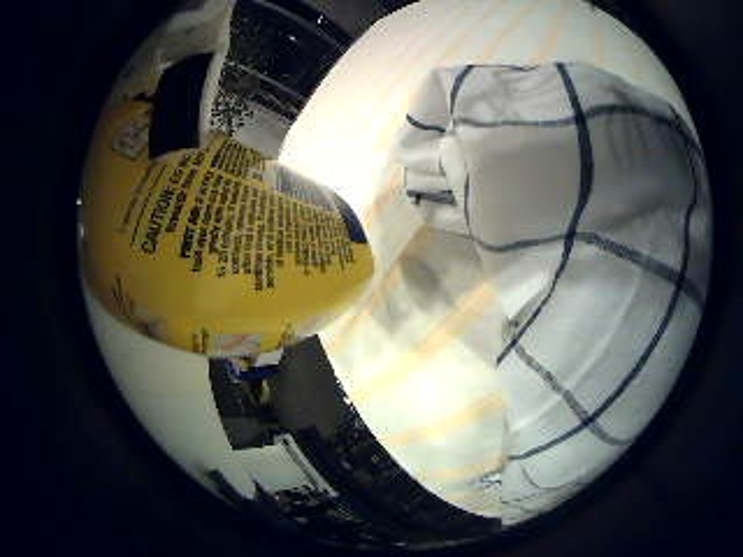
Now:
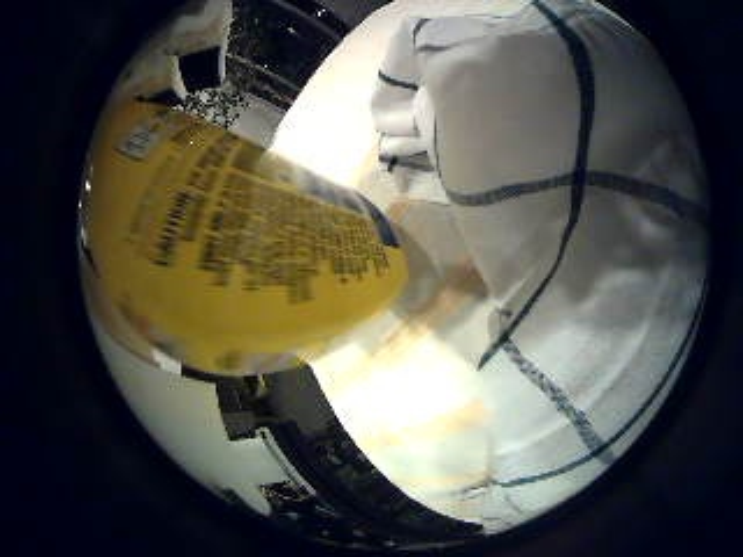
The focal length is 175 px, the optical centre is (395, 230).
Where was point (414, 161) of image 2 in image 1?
[439, 197]
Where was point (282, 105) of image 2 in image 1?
[285, 114]
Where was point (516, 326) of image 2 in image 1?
[522, 333]
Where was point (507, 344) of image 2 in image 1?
[516, 346]
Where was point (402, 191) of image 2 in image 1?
[427, 221]
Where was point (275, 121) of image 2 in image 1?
[279, 130]
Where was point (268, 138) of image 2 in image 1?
[274, 148]
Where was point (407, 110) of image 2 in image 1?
[433, 150]
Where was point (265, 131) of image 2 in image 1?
[270, 140]
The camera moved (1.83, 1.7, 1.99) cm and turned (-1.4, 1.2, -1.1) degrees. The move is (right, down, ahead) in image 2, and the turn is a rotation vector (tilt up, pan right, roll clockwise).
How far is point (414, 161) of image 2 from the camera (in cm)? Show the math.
Match in image 1: (439, 197)
Lens distortion: small
With the camera's turn undone = (439, 197) rotated by (1.4, -1.2, 1.1) degrees = (436, 194)
Disparity in y = 194 - 161 = 33 px
Pixels from centre = 194 - 230 = -36 px
Depth = (focal length * move down - pixels from centre * move ahead) / disparity = (175 * 1.7 - (-36) * 1.99) / 33 = (297.5 - (-71.64)) / 33 = 369.14 / 33 = 11.2 cm
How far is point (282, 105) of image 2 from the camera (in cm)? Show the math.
Match in image 1: (285, 114)
Lens distortion: too large to triangulate
Depth by eye ~ 184.4 cm
